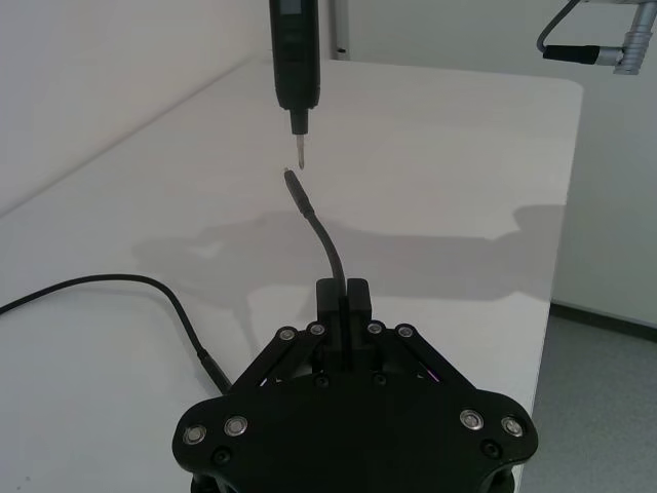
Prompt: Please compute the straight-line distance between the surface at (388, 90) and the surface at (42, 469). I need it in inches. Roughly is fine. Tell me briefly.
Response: Around 22 inches, point to point.

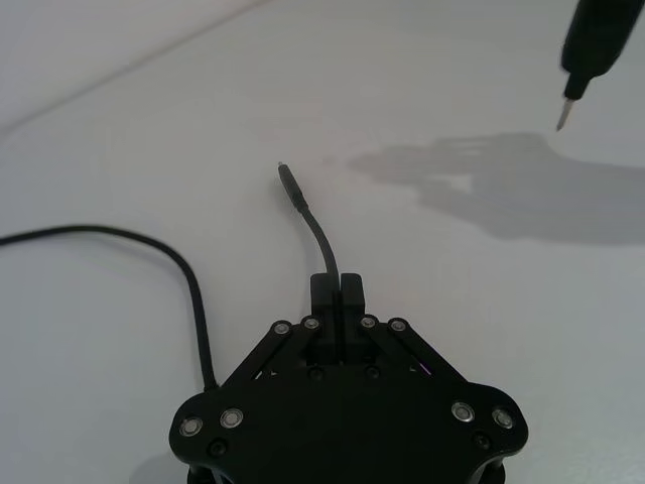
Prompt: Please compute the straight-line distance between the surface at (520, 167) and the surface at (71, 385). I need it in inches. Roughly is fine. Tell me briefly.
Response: Around 11 inches, point to point.

